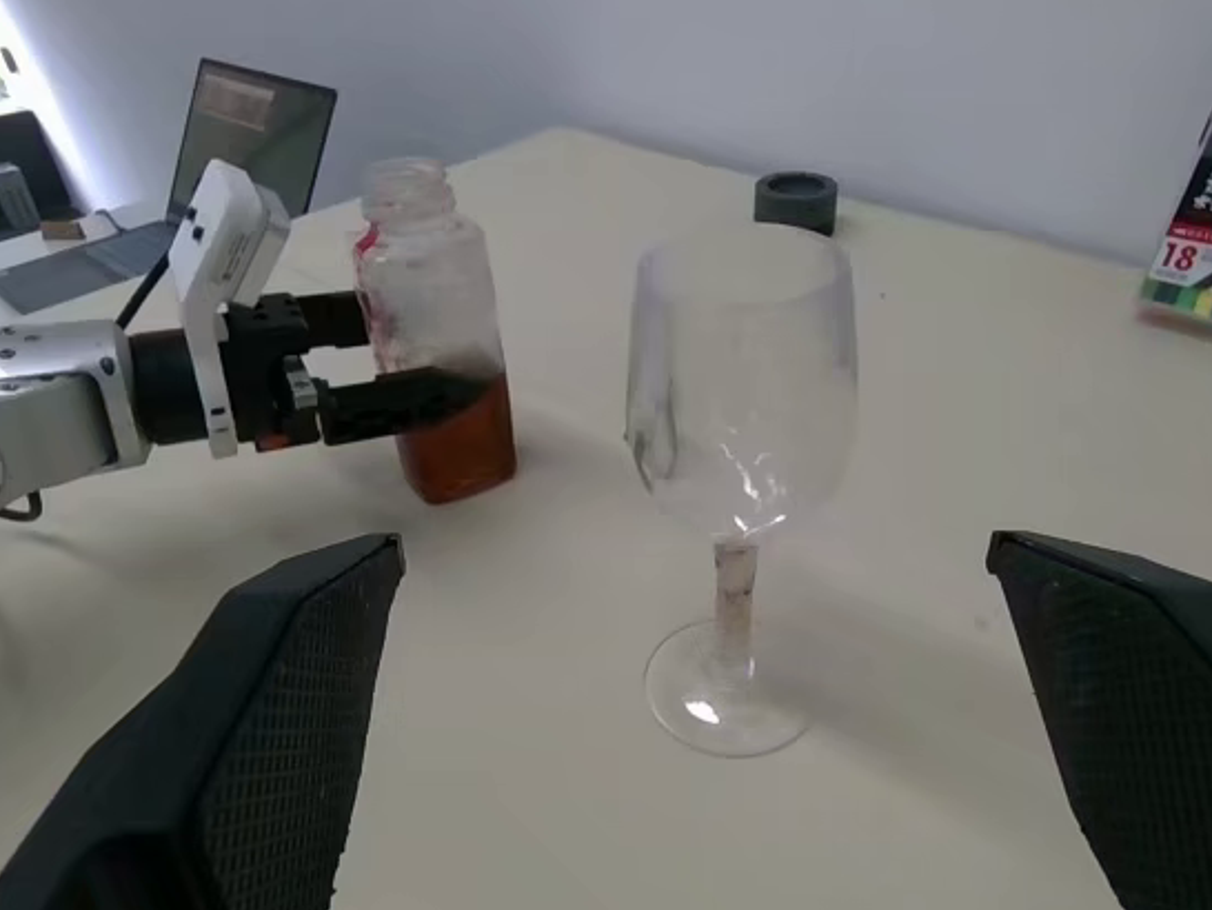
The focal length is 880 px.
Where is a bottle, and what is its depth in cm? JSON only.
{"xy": [420, 256], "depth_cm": 35.2}
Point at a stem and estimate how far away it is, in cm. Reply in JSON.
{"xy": [735, 558], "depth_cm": 28.3}
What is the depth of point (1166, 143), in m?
0.559
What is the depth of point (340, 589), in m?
0.083
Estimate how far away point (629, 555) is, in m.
0.391
